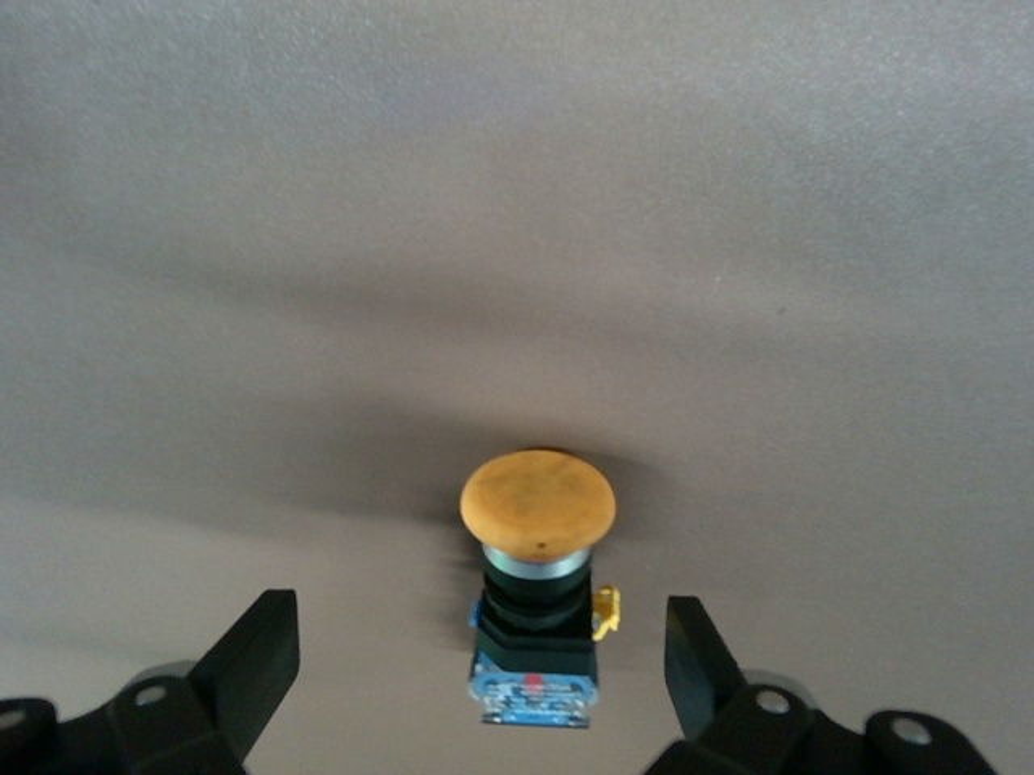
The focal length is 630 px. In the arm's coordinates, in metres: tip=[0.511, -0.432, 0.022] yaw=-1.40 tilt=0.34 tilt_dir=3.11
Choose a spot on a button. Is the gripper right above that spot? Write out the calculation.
Button: at (537, 590)
Where the gripper would land: (484, 620)
Gap right in the image ≈ 0.015 m
Gap up in the image ≈ 0.016 m
Image right, in the arm's axes = (cos(yaw), sin(yaw)) = (cos(-1.40), sin(-1.40)) = (0.170, -0.985)
Image up, in the arm's axes = (-sin(yaw), cos(yaw)) = (0.985, 0.170)
Move = gap right × image right + gap up × image up = 0.015 × (0.170, -0.985) + 0.016 × (0.985, 0.170) = (0.018, -0.012) m
Target = tip + move = (0.511, -0.432) + (0.018, -0.012) = (0.529, -0.444) m
Distance to move = √(0.018² + (-0.012)²) = 0.022 m
Lined up (within 0.02 m)? 0.022 ≥ 0.02, so no
